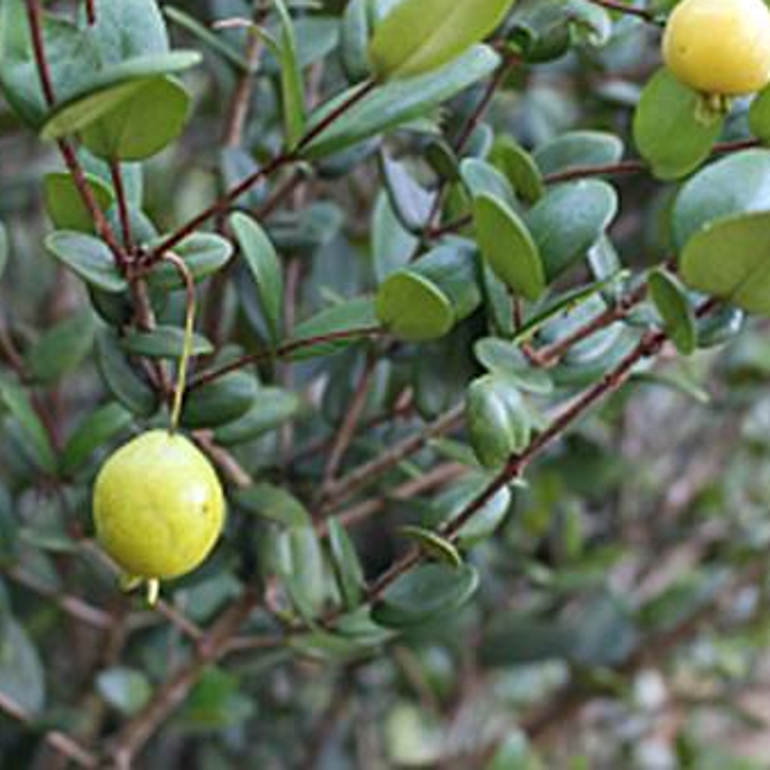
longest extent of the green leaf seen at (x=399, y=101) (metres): 0.03
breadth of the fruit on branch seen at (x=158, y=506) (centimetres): 2
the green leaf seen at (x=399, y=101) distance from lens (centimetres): 33
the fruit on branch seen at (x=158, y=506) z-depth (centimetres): 32
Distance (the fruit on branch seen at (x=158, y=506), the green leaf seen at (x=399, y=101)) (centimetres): 7
